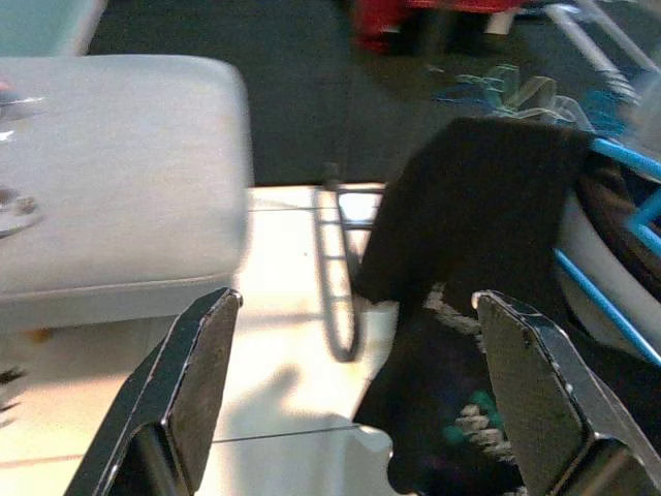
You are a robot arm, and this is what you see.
[request] How much farther away does the spot at x=316, y=193 sit than the spot at x=291, y=442 in cm? Reply in plain English.
[reply] I'd say 37.9cm.
[request] what is distance between the spot at x=309, y=290 and the spot at x=151, y=358
(in cm) Reply in plain English.
[reply] They're about 91.3cm apart.
[request] Camera distance of the spot at x=181, y=377 in cm? Reply in plain English.
[reply] 7.3cm, roughly.
